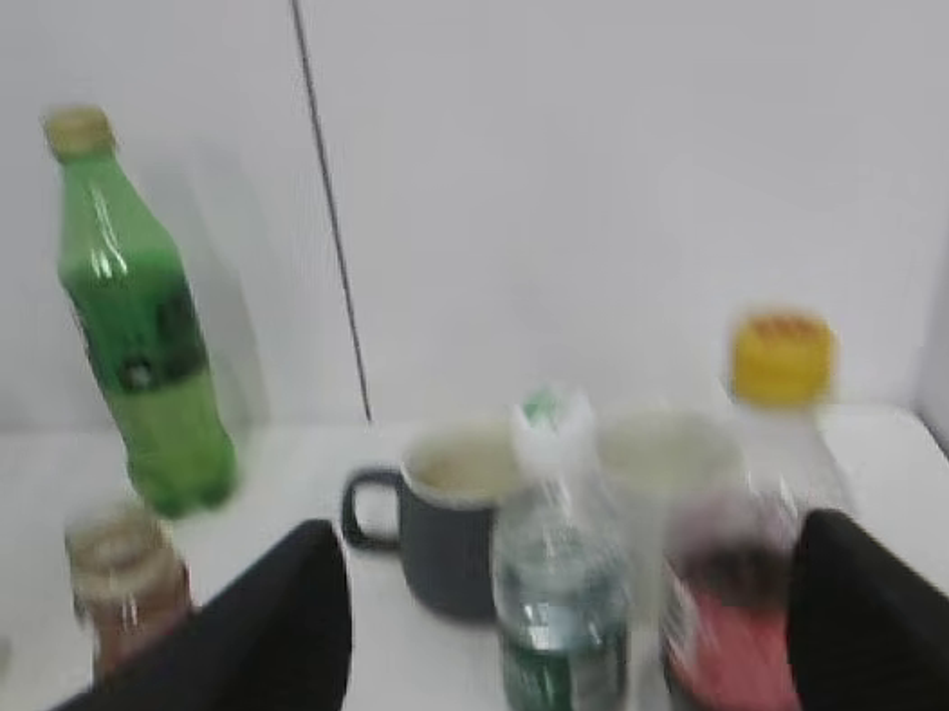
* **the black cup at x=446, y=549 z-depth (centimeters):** 44.2
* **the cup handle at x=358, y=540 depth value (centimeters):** 51.8
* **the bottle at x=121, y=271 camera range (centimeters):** 48.6
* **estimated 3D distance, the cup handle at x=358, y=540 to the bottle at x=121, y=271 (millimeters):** 196
